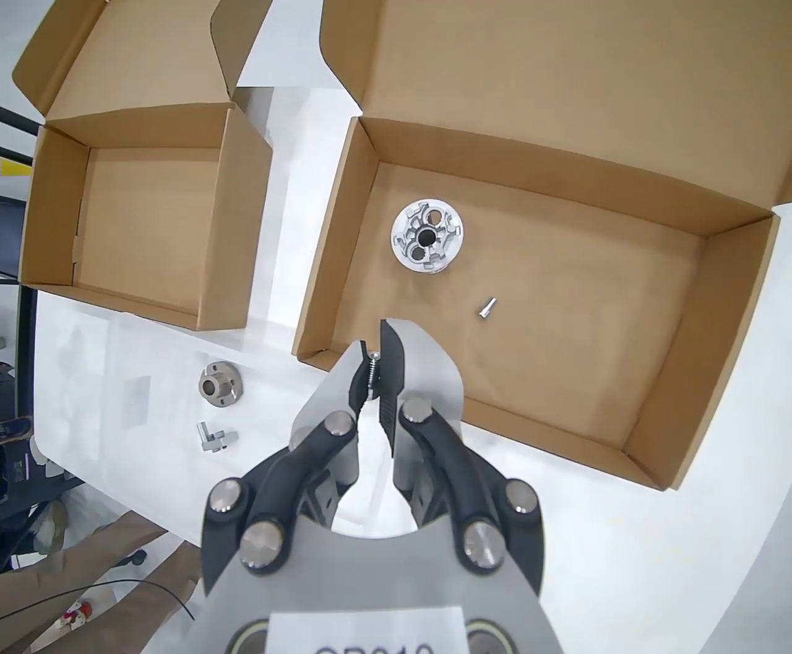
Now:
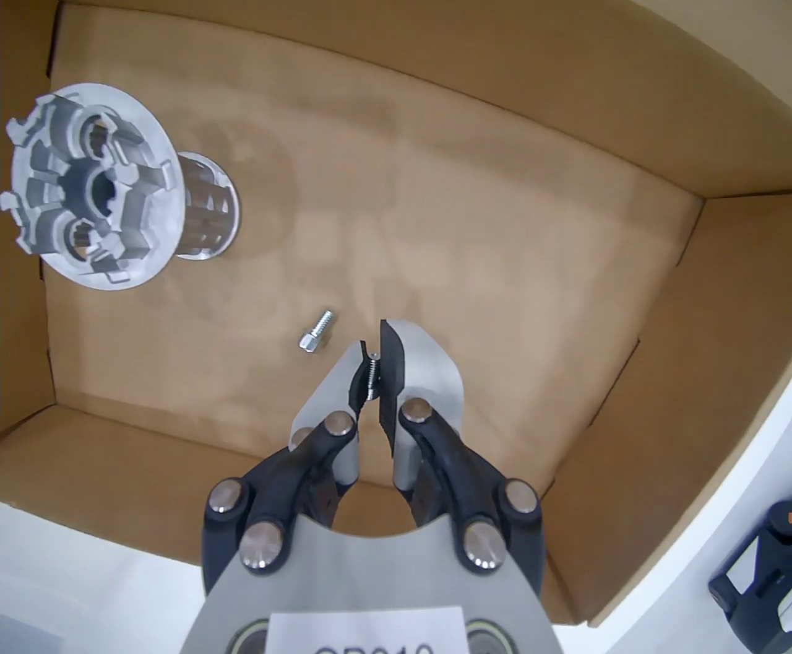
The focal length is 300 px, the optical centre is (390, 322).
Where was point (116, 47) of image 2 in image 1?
[401, 176]
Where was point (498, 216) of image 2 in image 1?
[584, 248]
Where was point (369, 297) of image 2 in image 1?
[513, 290]
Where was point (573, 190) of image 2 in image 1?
[625, 234]
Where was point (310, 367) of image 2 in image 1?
[477, 329]
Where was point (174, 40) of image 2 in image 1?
[430, 175]
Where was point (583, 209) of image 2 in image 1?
[632, 243]
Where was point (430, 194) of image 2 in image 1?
[547, 239]
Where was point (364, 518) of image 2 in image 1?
[509, 420]
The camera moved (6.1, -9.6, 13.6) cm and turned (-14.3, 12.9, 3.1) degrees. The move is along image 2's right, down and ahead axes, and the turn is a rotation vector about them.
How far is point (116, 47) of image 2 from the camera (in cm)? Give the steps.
Same point in image 1: (401, 176)
Lens distortion: too large to triangulate
Estimated depth ≈ 11.6 cm
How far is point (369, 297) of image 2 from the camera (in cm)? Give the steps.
Same point in image 1: (513, 290)
Lens distortion: small
Corrected for the turn = (513, 290) rotated by (14.3, -12.9, -3.1) degrees = (440, 210)
Shift in y = 210 − 297 = -87 px
Pixels from centre = 210 − 322 = -112 px
Depth = (focal length × move down − pixels from centre × move ahead) / shift = (300 × (-9.6) − (-112) × 13.6) / (-87) = (-2880 − (-1523.2)) / (-87) = -1356.8 / (-87) = 15.6 cm
